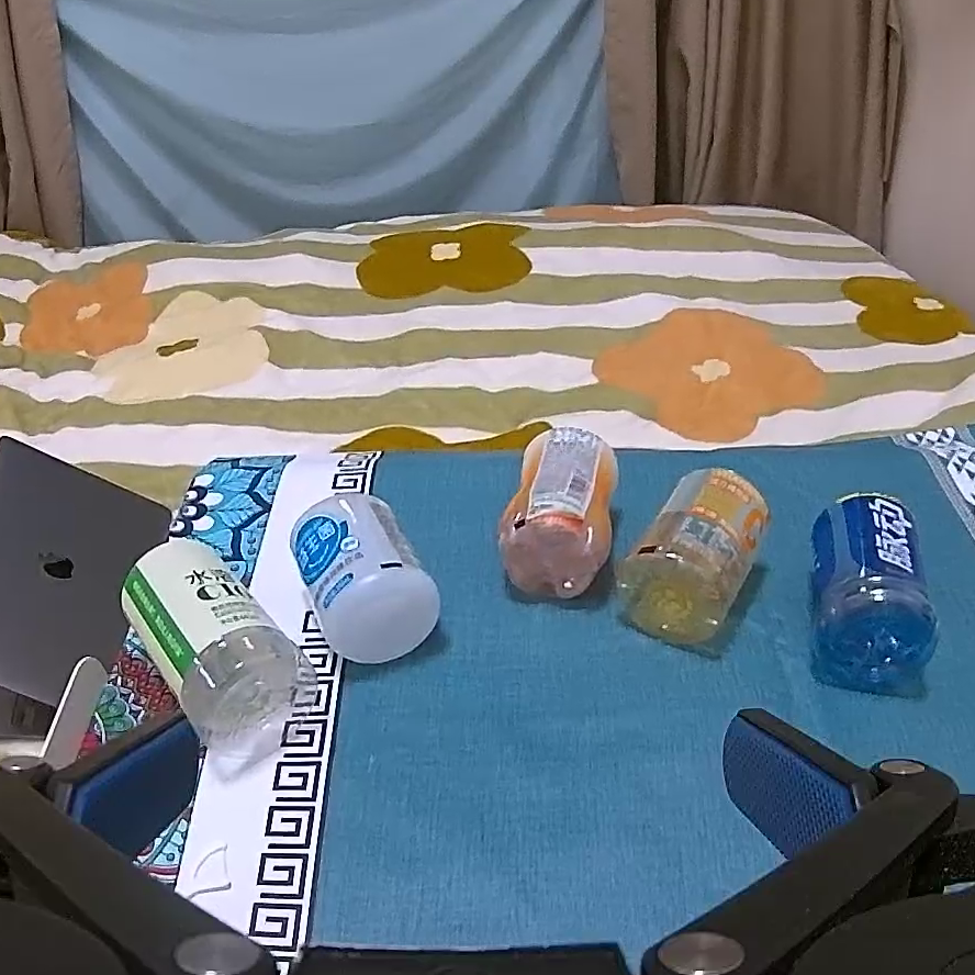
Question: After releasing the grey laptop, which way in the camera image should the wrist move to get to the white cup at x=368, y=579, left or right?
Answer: right

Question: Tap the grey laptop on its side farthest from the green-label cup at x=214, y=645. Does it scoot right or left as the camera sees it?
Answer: right

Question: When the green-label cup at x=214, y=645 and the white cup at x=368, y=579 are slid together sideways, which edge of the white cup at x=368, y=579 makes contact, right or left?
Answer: left

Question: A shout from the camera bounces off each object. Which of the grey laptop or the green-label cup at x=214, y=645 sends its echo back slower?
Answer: the grey laptop

